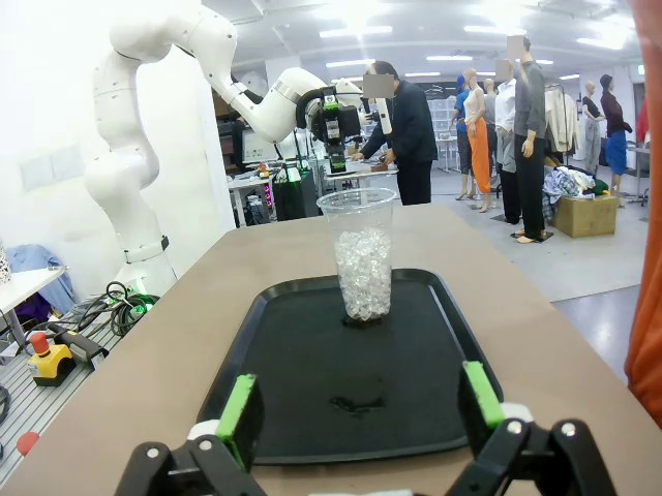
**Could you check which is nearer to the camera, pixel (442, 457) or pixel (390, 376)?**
Pixel (442, 457)

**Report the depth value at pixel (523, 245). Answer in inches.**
About 112.9 inches

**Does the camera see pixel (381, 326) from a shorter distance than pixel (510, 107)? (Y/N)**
Y

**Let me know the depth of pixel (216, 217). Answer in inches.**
About 74.9 inches

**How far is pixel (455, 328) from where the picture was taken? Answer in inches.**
About 14.8 inches

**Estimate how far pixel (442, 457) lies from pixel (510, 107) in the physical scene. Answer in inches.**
About 141.7 inches

